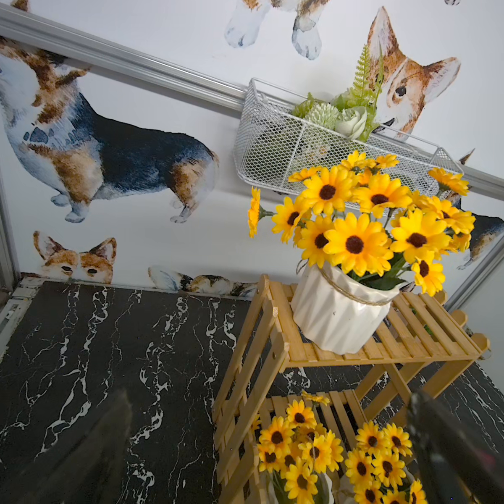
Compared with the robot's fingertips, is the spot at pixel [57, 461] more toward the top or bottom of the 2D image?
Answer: The spot at pixel [57, 461] is nearer the bottom of the 2D image than the robot's fingertips.
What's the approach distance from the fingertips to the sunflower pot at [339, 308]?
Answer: Roughly 14.2 centimetres.
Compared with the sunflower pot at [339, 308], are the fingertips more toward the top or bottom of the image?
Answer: The fingertips are nearer the bottom of the image than the sunflower pot at [339, 308].
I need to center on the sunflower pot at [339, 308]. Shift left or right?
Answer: Right, no doubt.
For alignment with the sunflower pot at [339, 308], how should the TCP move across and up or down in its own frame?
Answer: Shift 6.3 centimetres right and 7.6 centimetres down.
